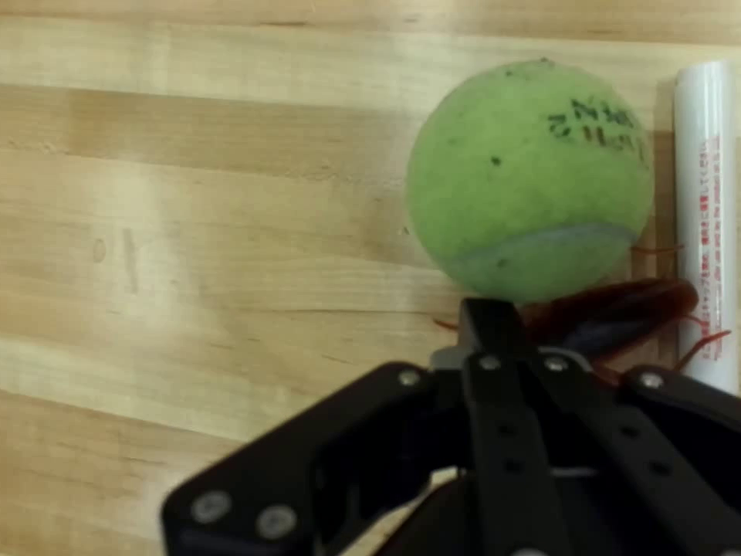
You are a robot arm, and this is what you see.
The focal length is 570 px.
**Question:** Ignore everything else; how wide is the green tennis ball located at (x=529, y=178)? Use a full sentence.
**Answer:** A gripper closing on the green tennis ball located at (x=529, y=178) needs an opening of about 6.0 cm.

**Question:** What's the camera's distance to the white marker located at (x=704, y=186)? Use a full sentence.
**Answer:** Seen from the camera, the white marker located at (x=704, y=186) lies at a depth of 16.1 cm.

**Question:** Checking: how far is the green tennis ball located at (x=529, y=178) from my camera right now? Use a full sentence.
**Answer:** The depth of the green tennis ball located at (x=529, y=178) is 12.5 cm.

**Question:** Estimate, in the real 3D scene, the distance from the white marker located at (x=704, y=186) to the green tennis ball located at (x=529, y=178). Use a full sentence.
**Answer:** The distance of the white marker located at (x=704, y=186) from the green tennis ball located at (x=529, y=178) is about 6.9 cm.

